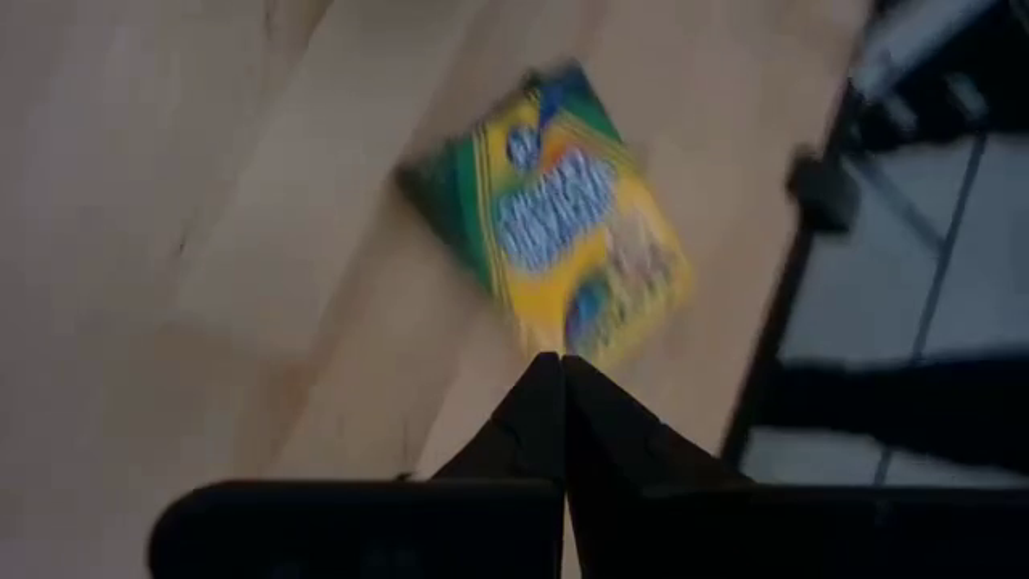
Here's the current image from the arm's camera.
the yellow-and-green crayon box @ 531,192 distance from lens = 166 mm
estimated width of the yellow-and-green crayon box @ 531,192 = 92 mm
